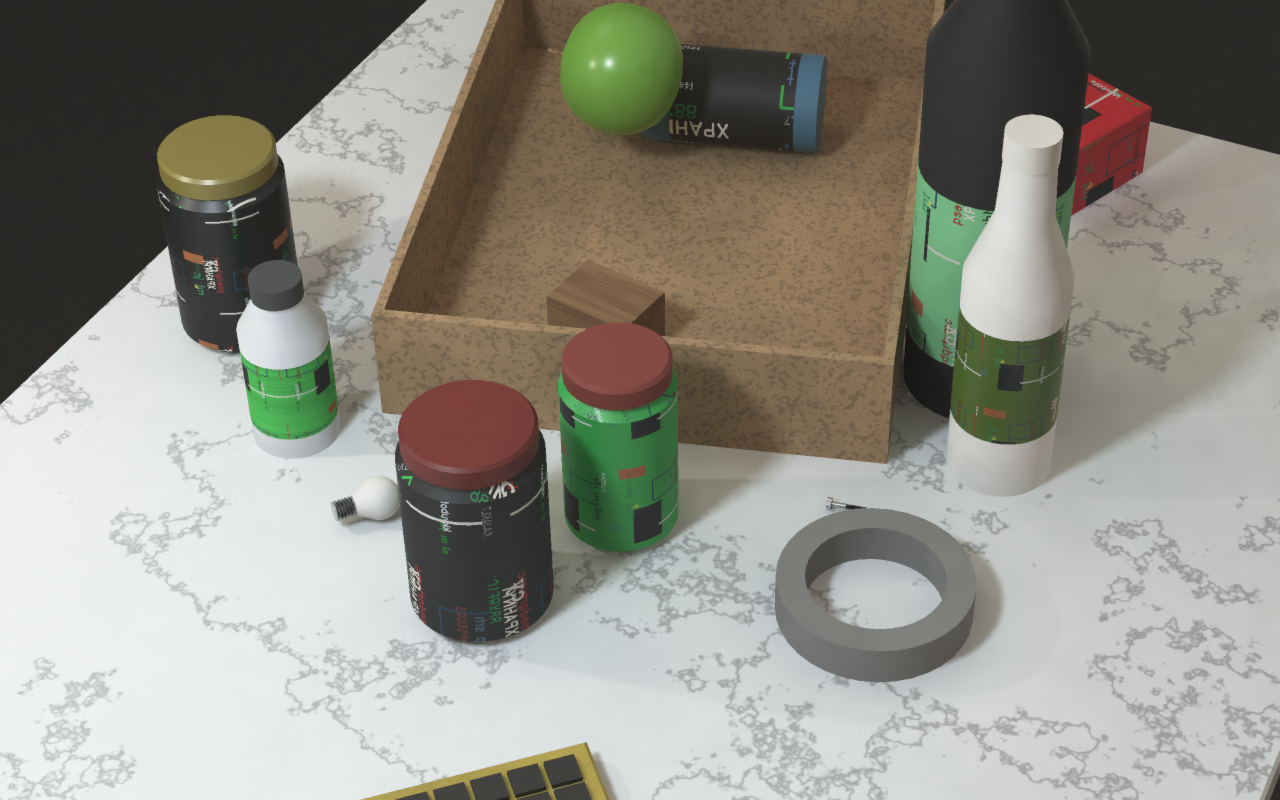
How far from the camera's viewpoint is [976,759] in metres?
1.247

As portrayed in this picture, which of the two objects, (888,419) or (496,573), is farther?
(888,419)

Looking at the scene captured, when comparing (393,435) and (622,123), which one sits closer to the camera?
(393,435)

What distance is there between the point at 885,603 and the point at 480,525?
23.4cm

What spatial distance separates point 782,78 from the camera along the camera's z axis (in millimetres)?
1600

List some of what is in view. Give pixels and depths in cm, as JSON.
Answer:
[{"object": "bottle", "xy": [1013, 324], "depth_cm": 131.0}]

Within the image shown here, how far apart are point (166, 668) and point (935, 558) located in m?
0.417

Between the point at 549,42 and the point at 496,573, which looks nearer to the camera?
the point at 496,573

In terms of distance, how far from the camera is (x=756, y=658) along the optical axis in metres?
1.302

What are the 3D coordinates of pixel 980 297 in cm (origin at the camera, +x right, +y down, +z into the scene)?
(18.2, -5.5, 131.0)

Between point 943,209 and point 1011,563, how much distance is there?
0.653 ft

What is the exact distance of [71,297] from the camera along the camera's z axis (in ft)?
8.943

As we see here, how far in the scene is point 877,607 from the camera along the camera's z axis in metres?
1.329

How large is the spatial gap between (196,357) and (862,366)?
415 mm

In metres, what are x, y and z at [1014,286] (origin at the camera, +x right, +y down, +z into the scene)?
(0.198, -0.060, 1.298)

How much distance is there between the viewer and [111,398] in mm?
1469

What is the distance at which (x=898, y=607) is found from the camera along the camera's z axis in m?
1.328

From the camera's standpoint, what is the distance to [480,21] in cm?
177.7
